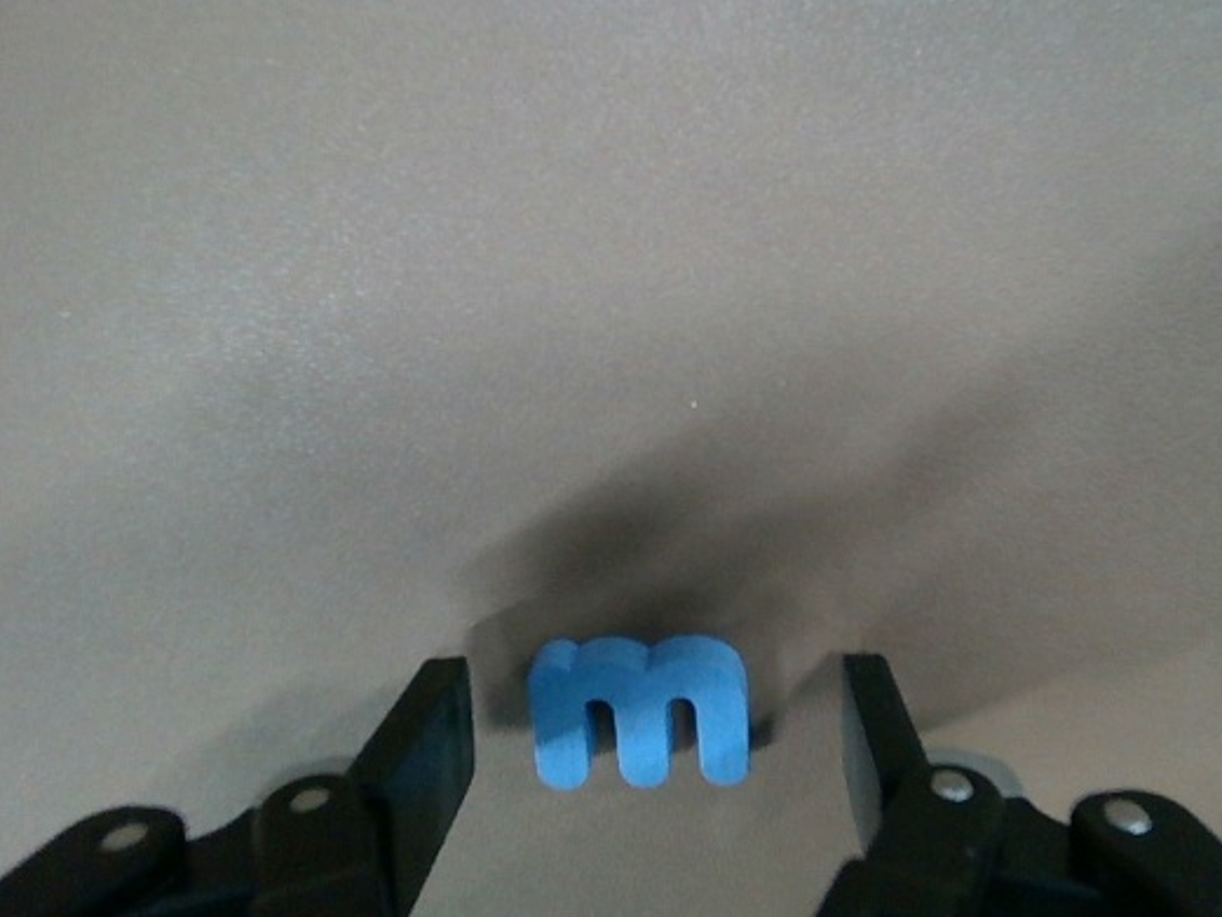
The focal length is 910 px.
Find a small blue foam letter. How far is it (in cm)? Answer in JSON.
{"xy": [634, 676], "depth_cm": 14.6}
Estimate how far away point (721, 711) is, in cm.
14.8
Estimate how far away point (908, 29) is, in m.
0.134
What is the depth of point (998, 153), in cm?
13.7
